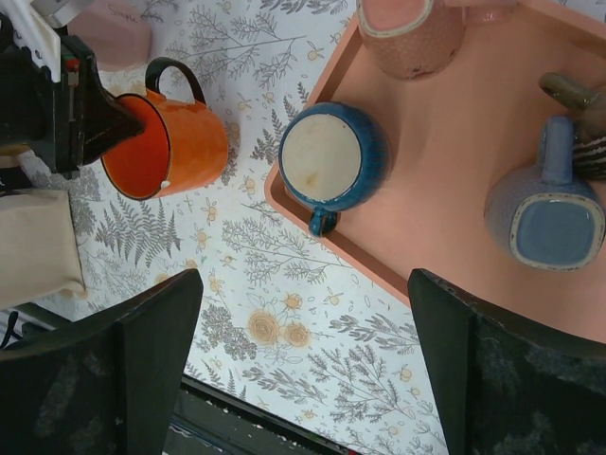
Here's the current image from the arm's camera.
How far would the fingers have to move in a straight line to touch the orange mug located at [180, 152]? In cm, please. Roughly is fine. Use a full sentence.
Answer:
Distance from the claw tips to the orange mug located at [180, 152] is estimated at 21 centimeters.
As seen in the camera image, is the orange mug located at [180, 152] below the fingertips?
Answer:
No.
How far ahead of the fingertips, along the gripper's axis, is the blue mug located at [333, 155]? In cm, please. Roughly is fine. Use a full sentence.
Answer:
To be level with the blue mug located at [333, 155], the gripper must still advance 13 centimeters.
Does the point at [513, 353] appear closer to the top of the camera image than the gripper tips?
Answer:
No.
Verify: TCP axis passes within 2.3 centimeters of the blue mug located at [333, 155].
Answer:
No
